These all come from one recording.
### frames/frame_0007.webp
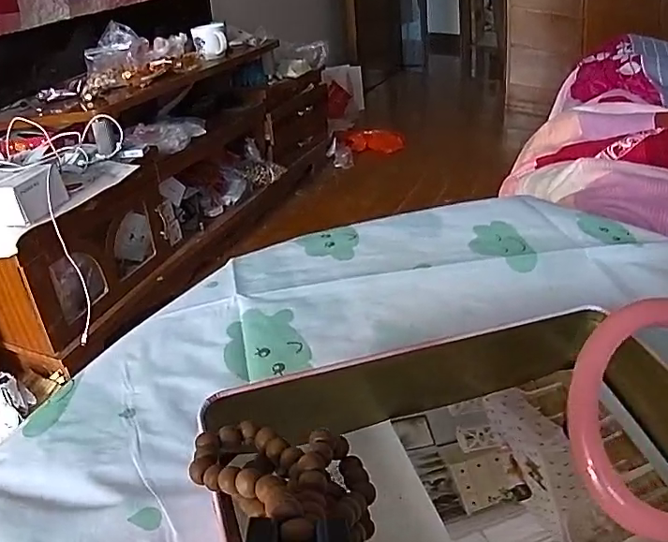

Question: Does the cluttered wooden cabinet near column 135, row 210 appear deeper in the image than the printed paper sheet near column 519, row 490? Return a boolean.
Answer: True

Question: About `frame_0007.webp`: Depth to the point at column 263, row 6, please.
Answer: Roughly 2.29 metres.

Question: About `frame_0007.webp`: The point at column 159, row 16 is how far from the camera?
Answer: Roughly 1.61 metres.

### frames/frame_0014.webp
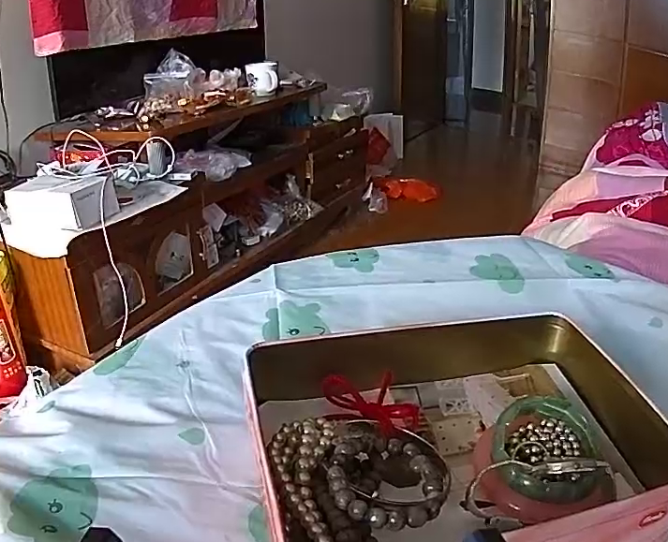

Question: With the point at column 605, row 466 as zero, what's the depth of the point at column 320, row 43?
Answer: Roughly 2.28 metres.

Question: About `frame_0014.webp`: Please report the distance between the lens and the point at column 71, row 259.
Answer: Roughly 1.10 metres.

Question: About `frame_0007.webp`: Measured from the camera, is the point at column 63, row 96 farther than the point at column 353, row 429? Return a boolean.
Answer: True

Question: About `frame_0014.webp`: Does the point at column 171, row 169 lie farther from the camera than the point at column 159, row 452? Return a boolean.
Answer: True

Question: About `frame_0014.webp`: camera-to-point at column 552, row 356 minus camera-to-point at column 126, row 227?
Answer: Roughly -0.85 metres.

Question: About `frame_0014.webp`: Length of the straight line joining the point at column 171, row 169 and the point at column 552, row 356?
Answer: Roughly 1.24 metres.

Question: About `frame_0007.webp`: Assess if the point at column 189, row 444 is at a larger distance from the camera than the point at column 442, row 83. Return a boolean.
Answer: False

